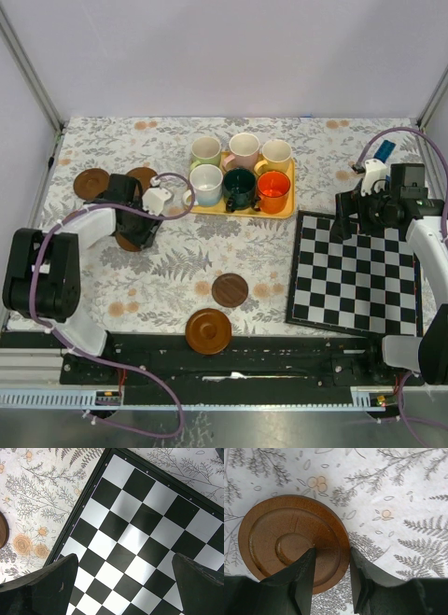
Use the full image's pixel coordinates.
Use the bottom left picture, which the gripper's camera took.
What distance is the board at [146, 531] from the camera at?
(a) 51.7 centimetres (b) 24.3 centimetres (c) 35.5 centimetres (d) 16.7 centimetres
b

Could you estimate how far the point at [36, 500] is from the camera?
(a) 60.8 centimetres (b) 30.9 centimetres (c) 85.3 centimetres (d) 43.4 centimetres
b

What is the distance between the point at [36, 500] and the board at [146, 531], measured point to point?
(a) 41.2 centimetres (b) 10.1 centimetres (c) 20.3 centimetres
c

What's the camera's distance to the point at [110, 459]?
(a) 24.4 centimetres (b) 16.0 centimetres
a

